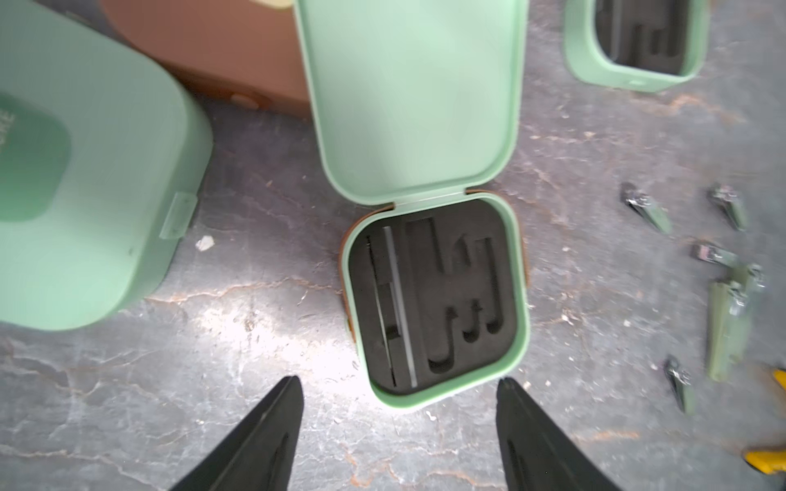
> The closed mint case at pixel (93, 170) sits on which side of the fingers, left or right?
Looks like left.
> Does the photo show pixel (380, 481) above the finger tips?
No.
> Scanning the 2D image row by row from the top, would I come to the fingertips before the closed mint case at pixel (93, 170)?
No.
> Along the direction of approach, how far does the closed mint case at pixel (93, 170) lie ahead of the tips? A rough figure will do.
Around 4cm to go.
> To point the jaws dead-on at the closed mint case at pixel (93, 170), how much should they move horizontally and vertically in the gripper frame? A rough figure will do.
Move 11cm to the left and 6cm up.
